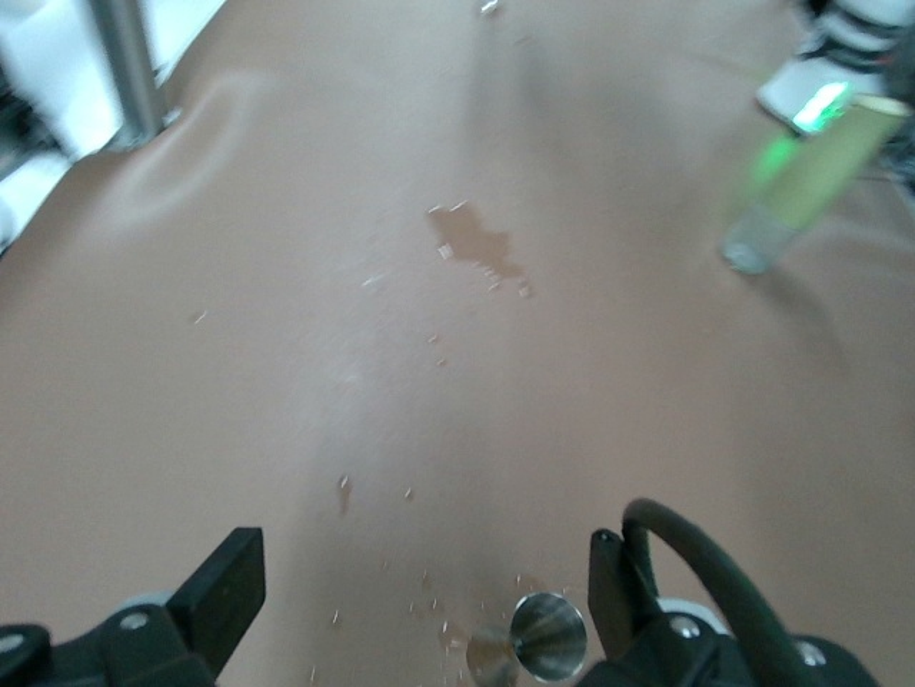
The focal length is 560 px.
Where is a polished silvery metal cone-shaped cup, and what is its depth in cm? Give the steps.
Position in the image: (548, 633)
Edges: (509, 636), (585, 636)
Size in the image = 585 − 509 = 76 px
True size ≈ 4.5 cm
Distance from the camera = focal length × true size / size in the image = 560 × 4.5 / 76 = 33.2 cm
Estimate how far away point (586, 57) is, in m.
1.00
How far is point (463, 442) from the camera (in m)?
0.51
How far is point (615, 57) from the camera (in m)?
1.03
